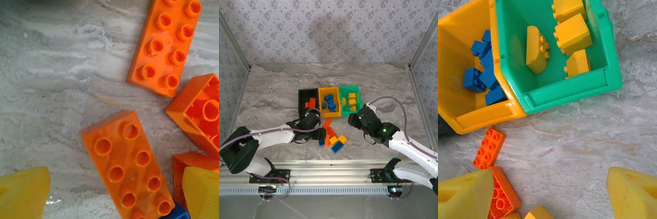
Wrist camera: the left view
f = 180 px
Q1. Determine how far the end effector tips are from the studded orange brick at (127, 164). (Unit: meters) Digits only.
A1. 0.009

